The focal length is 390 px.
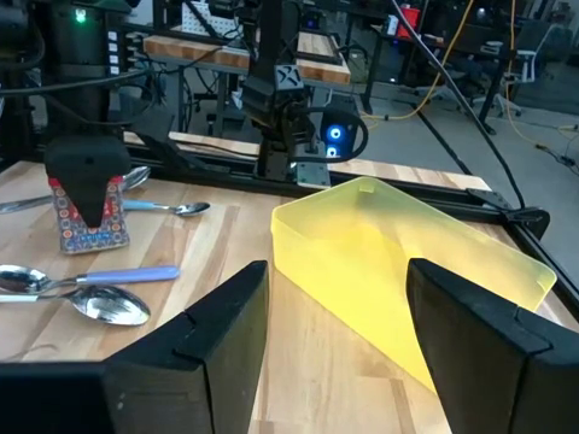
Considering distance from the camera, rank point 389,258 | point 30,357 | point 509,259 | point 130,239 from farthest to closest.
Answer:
1. point 389,258
2. point 130,239
3. point 509,259
4. point 30,357

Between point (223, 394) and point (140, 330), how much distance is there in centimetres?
31.0

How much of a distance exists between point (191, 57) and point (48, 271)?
1317 mm

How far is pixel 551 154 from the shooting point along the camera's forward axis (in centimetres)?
378.7

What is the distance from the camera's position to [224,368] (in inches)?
2.70

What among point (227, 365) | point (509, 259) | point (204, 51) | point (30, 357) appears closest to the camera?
point (227, 365)

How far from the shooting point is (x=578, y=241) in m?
2.39

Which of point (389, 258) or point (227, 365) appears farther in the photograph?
point (389, 258)

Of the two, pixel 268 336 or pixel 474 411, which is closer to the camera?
pixel 474 411

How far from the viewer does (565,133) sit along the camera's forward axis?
4.38 m

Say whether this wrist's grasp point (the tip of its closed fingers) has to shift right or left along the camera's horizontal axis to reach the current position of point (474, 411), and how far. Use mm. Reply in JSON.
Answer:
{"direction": "right", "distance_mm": 19}

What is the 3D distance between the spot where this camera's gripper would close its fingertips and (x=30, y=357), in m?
0.31

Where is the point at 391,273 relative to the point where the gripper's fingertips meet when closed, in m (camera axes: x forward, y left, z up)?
(0.356, -0.106, -0.049)

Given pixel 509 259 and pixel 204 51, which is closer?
pixel 509 259

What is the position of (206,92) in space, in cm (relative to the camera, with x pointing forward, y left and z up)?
(257.1, 53.0, 80.8)

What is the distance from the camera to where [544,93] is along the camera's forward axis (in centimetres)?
466.2

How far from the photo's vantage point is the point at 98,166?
363 mm

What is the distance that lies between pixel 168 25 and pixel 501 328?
1.82 metres

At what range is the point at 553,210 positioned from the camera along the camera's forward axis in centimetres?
273.6

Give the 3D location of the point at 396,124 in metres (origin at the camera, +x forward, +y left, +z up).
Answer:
(3.937, -1.086, 0.936)

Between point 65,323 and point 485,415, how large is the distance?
0.36 metres

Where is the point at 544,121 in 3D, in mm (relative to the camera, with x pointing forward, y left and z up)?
(4644, -3139, 1180)

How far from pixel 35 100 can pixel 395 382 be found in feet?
1.89

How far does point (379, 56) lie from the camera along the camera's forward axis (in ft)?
13.86

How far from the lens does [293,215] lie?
0.44m

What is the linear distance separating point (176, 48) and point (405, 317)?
4.891 ft

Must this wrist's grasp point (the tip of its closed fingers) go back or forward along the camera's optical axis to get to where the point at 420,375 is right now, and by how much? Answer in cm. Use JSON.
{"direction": "forward", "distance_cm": 22.3}
